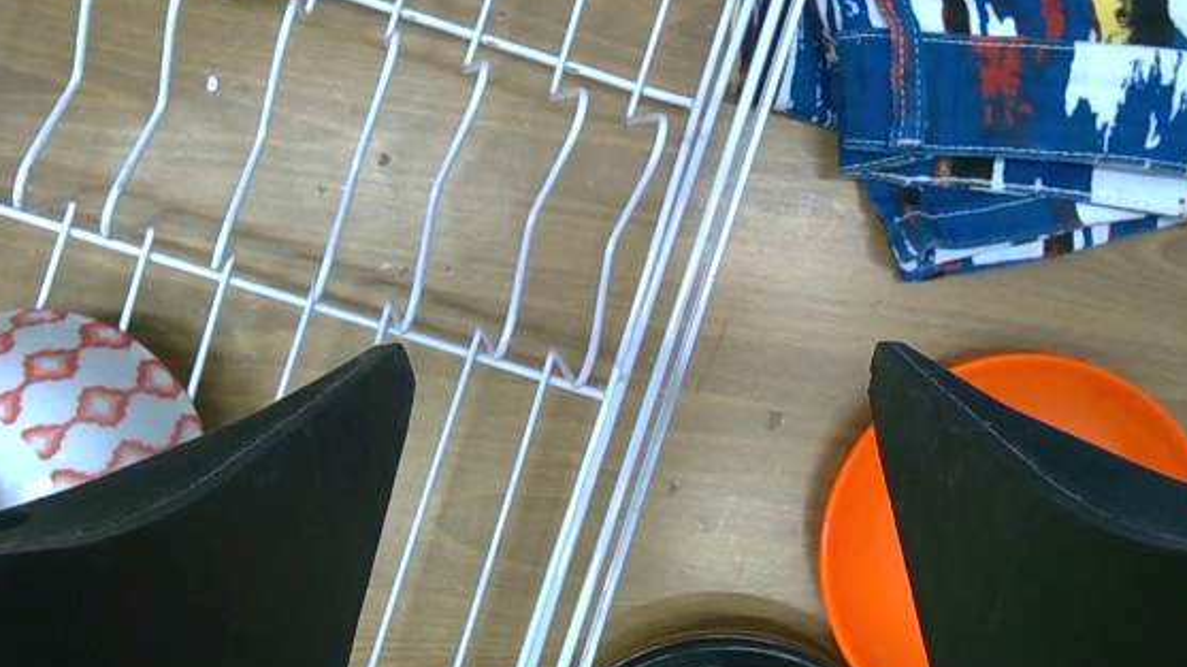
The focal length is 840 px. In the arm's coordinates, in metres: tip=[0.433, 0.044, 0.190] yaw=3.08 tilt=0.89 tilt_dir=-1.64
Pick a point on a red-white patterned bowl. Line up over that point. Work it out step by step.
Red-white patterned bowl: at (75, 388)
Going straight down, the gripper lands at: (649, 313)
Error right in the image: about -0.181 m
Error up in the image: about -0.019 m
Image right, in the arm's axes = (cos(yaw), sin(yaw)) = (cos(3.08), sin(3.08)) = (-0.998, 0.062)
Image up, in the arm's axes = (-sin(yaw), cos(yaw)) = (-0.062, -0.998)
Move = error right * image right + error up * image up = -0.181 * (-0.998, 0.062) + (-0.019) * (-0.062, -0.998) = (0.182, 0.008) m
Target = tip + move = (0.433, 0.044) + (0.182, 0.008) = (0.615, 0.052) m
Distance to move = sqrt(0.182^2 + 0.008^2) = 0.182 m
Already lined up (within 0.02 m)? 0.182 >= 0.02, so no
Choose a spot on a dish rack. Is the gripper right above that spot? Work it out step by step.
Dish rack: at (156, 122)
Going straight down, the gripper lands at: (649, 313)
Error right in the image: about -0.187 m
Error up in the image: about 0.074 m
Image right, in the arm's axes = (cos(yaw), sin(yaw)) = (cos(3.08), sin(3.08)) = (-0.998, 0.062)
Image up, in the arm's axes = (-sin(yaw), cos(yaw)) = (-0.062, -0.998)
Move = error right * image right + error up * image up = -0.187 * (-0.998, 0.062) + 0.074 * (-0.062, -0.998) = (0.182, -0.085) m
Target = tip + move = (0.433, 0.044) + (0.182, -0.085) = (0.615, -0.041) m
Distance to move = sqrt(0.182^2 + (-0.085)^2) = 0.201 m
Lined up (within 0.02 m)? 0.201 >= 0.02, so no
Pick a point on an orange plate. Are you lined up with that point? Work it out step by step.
Orange plate: at (1064, 393)
Going straight down, the gripper lands at: (649, 313)
Error right in the image: about 0.156 m
Error up in the image: about -0.032 m
Image right, in the arm's axes = (cos(yaw), sin(yaw)) = (cos(3.08), sin(3.08)) = (-0.998, 0.062)
Image up, in the arm's axes = (-sin(yaw), cos(yaw)) = (-0.062, -0.998)
Move = error right * image right + error up * image up = 0.156 * (-0.998, 0.062) + (-0.032) * (-0.062, -0.998) = (-0.154, 0.042) m
Target = tip + move = (0.433, 0.044) + (-0.154, 0.042) = (0.279, 0.086) m
Distance to move = sqrt((-0.154)^2 + 0.042^2) = 0.160 m
Lined up (within 0.02 m)? 0.160 >= 0.02, so no
